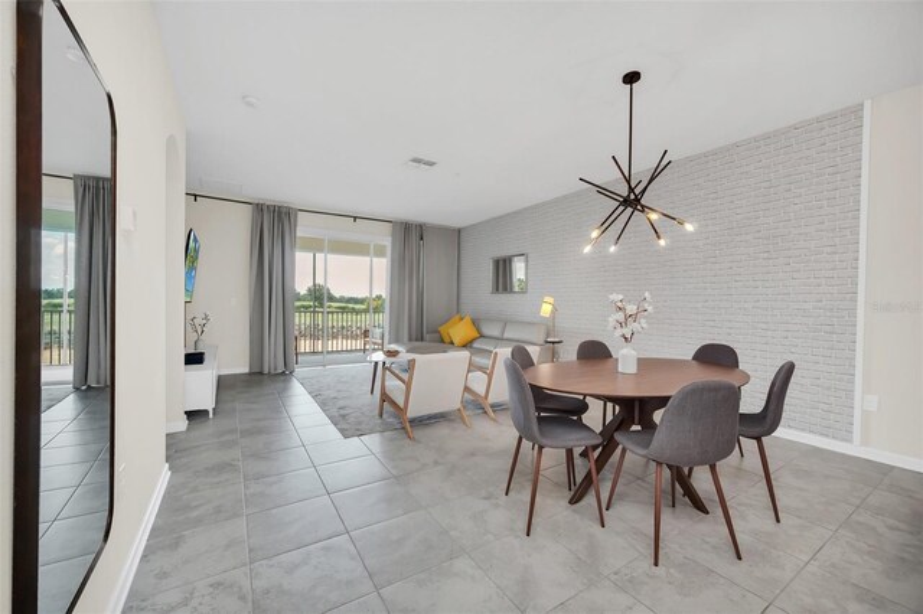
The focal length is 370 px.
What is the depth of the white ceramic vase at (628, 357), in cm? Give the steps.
Opposite edges: (627, 343), (627, 374)
Physical span ≈ 21.0 cm
Apparent span = 374 − 343 = 31 px
Depth = focal length × physical span / apparent span = 370 × 21.0 / 31 = 250.6 cm
